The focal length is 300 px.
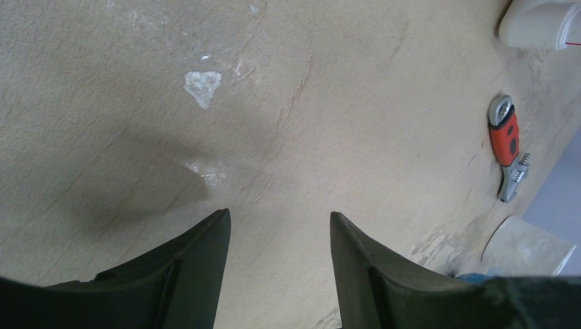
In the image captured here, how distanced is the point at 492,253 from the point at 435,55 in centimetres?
49.4

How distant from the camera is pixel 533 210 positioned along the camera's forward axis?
684 mm

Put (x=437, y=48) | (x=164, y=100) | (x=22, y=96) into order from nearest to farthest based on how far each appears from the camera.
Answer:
1. (x=22, y=96)
2. (x=164, y=100)
3. (x=437, y=48)

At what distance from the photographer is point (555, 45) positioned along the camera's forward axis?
0.231 meters

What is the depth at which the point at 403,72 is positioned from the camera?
212 mm

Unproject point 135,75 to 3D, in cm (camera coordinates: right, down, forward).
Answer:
(-6.3, -3.6, 11.7)

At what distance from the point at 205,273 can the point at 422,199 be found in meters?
0.272

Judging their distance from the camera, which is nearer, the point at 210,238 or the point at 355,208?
the point at 210,238

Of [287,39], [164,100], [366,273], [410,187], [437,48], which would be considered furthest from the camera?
[410,187]

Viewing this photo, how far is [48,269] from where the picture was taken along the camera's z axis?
12.7 cm

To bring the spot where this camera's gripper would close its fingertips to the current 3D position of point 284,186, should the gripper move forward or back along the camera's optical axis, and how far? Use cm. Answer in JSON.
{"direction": "forward", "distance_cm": 4.1}

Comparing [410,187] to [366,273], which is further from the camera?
[410,187]

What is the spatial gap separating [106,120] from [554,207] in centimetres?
86.4

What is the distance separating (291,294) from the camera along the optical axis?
0.800ft

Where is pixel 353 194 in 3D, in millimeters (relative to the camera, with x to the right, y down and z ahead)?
(47, 23, 236)

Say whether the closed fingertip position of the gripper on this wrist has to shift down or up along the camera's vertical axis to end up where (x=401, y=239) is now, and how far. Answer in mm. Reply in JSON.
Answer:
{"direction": "down", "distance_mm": 57}

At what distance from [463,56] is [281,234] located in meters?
0.212

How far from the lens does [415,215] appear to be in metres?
0.321

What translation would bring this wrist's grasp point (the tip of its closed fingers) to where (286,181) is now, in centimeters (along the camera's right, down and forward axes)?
(0.2, -1.5, 4.0)

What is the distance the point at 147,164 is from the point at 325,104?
10.5cm

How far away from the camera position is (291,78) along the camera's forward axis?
0.159 metres

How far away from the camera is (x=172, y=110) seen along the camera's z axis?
13.0 cm

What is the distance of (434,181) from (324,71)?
0.208 meters

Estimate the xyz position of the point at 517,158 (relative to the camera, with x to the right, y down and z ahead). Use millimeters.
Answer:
(347, -11, 454)

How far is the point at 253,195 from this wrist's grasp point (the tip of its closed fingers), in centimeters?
3.4

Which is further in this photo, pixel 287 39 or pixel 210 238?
pixel 287 39

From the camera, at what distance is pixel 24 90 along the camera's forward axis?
99 millimetres
